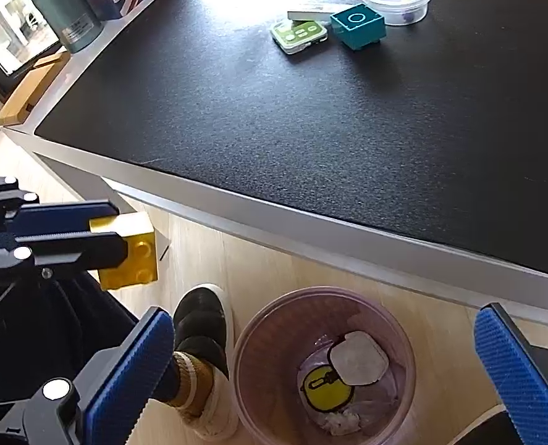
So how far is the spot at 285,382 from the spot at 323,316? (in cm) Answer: Approximately 13.8 centimeters.
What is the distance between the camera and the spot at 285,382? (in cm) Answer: Approximately 55.8 centimeters.
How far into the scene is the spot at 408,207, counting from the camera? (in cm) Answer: Approximately 19.1 centimeters.
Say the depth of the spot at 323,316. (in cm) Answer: Approximately 51.5 centimeters.
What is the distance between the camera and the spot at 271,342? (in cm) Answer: Approximately 49.1 centimeters.
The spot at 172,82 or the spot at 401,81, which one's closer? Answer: The spot at 401,81.
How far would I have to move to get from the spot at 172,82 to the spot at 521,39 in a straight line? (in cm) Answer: Approximately 30.0 centimeters.
